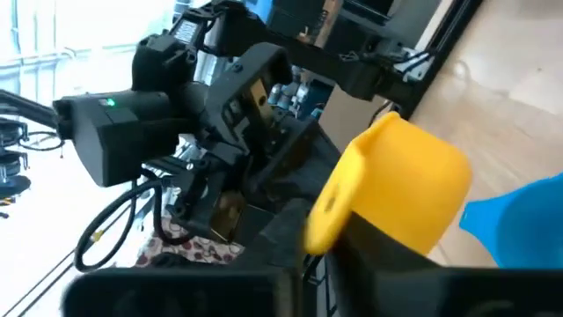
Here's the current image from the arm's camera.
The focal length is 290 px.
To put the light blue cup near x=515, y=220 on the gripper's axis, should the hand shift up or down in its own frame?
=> In the tool frame, pointing straight at the light blue cup near x=515, y=220 requires the gripper to move down.
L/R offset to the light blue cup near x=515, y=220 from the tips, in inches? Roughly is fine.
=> Roughly 7 in to the right for the light blue cup near x=515, y=220.
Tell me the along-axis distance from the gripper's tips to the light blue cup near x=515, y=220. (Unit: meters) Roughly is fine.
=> About 0.10 m along the axis.
